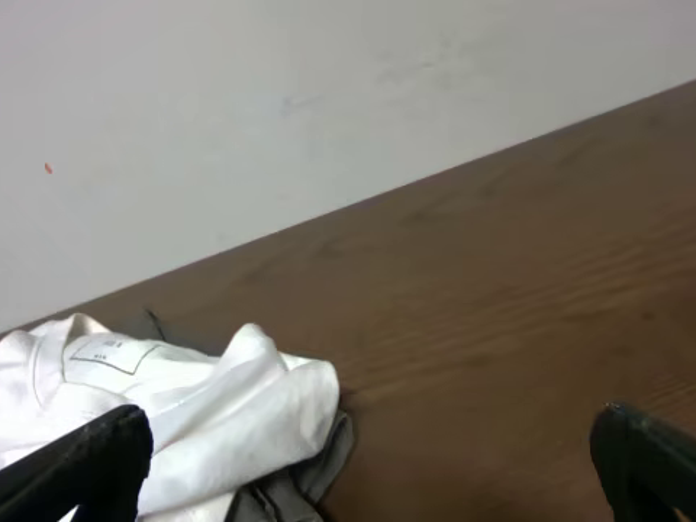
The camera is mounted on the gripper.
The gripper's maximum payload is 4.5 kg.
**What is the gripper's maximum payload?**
It is 4.5 kg.

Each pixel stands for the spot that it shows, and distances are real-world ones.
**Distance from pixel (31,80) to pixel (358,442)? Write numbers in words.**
forty-nine centimetres

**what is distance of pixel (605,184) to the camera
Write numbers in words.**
forty-eight centimetres

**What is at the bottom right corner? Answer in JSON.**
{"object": "black gripper finger"}

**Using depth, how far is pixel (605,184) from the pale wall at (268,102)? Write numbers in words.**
thirty-eight centimetres

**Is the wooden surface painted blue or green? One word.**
Brown

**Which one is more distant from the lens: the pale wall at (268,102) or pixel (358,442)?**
the pale wall at (268,102)

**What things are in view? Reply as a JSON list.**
["white cloth", "dark grey cloth", "brown wooden surface", "pale wall", "black gripper fingers"]

